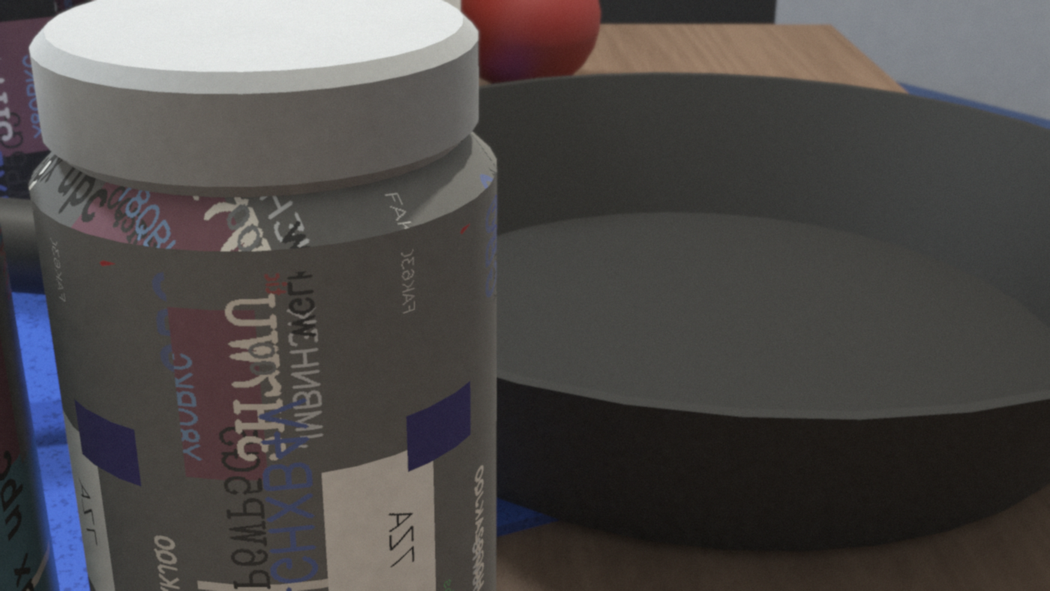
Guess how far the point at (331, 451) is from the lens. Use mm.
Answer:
167mm
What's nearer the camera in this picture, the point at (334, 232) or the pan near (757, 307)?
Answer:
The point at (334, 232)
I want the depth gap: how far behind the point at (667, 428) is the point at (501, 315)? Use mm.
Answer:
127mm
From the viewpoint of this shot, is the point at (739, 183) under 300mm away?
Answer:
Nope
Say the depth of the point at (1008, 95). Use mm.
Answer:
3808mm
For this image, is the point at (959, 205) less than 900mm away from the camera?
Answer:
Yep
